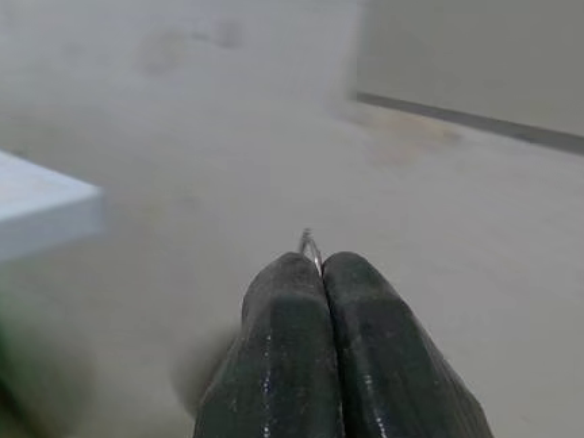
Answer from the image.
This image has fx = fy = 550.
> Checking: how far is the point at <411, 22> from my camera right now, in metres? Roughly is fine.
Estimated at 0.42 metres.
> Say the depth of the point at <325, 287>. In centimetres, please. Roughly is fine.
8 centimetres from the camera.
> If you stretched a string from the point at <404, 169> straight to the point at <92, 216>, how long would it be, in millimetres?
I'd say 319 millimetres.
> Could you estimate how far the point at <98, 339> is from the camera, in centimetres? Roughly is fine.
Somewhere near 84 centimetres.
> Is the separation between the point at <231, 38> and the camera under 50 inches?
yes
